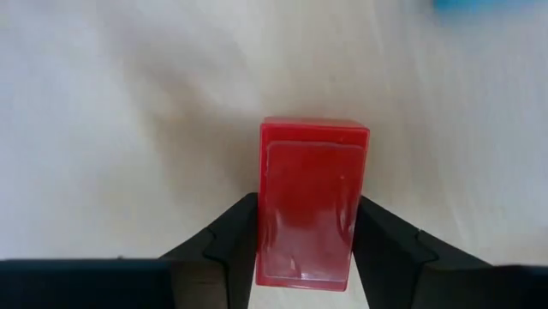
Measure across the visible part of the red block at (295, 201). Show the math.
Physical size ~ 3.2 cm
Edges: (259, 199), (356, 206)
Size in pixels = sqrt((356 - 259)**2 + (206 - 199)**2) = 97 px
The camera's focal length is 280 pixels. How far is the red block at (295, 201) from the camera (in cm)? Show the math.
Distance = focal length * physical size / size in pixels = 280 * 3.2 / 97 = 9.2 cm
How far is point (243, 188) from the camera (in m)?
0.114
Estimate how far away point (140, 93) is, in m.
0.106
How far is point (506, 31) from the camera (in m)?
0.096
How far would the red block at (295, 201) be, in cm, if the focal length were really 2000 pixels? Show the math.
Distance = focal length * physical size / size in pixels = 2000 * 3.2 / 97 = 66.0 cm
